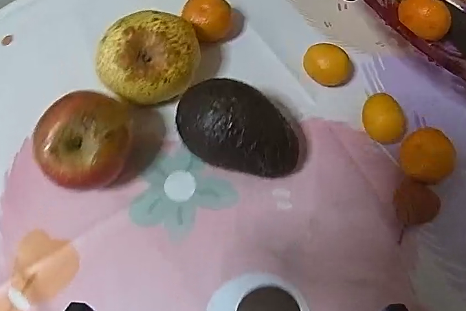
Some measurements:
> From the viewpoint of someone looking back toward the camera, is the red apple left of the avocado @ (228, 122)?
no
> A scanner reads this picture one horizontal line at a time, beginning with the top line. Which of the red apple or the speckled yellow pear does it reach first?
the speckled yellow pear
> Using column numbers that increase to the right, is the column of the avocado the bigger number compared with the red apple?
yes
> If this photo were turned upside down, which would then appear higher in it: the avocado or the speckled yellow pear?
the avocado
